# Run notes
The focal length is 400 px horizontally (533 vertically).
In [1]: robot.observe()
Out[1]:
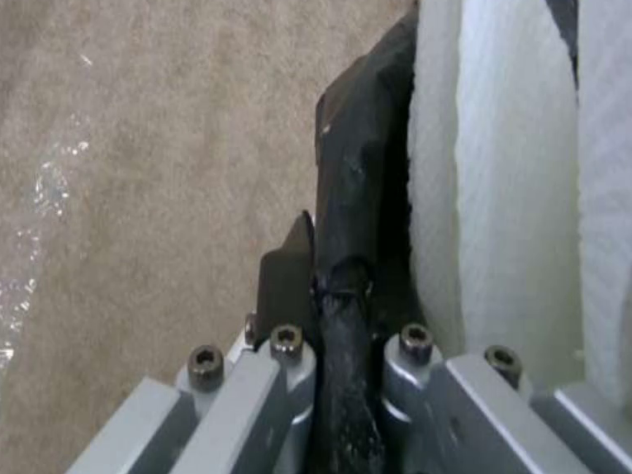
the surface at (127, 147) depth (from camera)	52.1 cm
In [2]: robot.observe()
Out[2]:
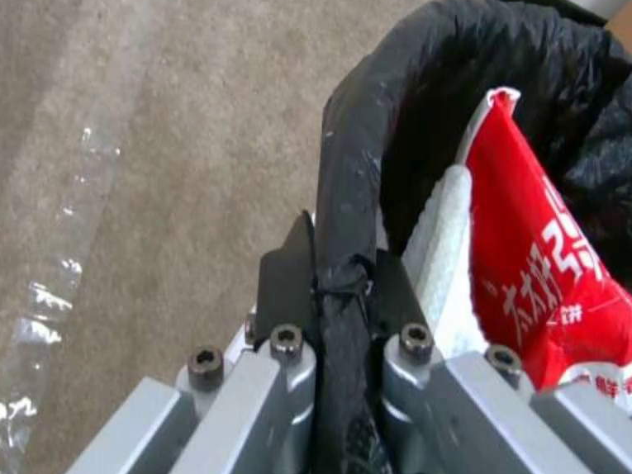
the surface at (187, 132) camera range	54.7 cm
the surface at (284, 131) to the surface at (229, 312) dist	22.4 cm
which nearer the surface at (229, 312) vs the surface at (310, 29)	the surface at (229, 312)
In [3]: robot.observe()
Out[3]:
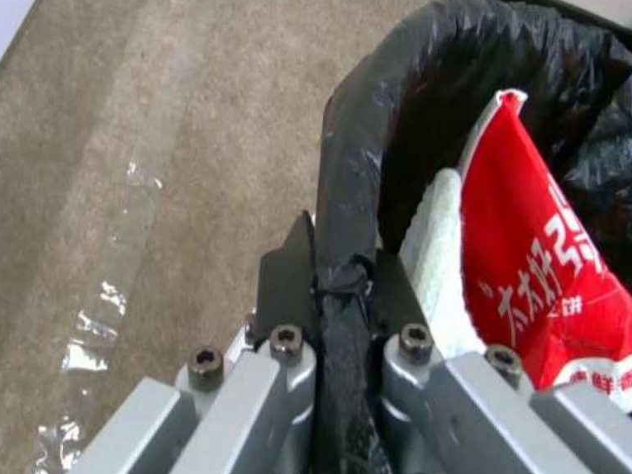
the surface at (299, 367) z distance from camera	9.3 cm
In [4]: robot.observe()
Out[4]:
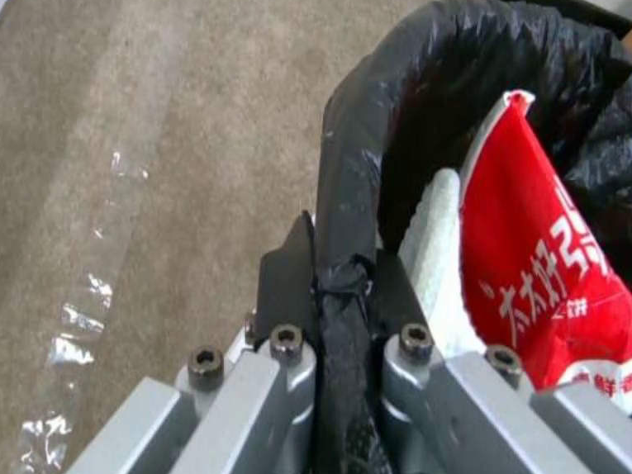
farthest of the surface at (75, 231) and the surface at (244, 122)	the surface at (244, 122)
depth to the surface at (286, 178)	58.2 cm
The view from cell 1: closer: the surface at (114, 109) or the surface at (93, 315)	the surface at (93, 315)
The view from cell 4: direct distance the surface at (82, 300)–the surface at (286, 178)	28.8 cm
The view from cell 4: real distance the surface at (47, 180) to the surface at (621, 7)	105.0 cm
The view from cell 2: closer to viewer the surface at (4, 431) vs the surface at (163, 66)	the surface at (4, 431)
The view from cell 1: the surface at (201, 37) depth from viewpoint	61.7 cm
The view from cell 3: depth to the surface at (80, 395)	42.4 cm
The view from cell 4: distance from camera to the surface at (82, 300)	45.1 cm
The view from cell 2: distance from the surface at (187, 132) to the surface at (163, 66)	8.8 cm
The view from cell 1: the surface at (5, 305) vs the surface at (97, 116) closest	the surface at (5, 305)
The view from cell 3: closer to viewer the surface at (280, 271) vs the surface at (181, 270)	the surface at (280, 271)
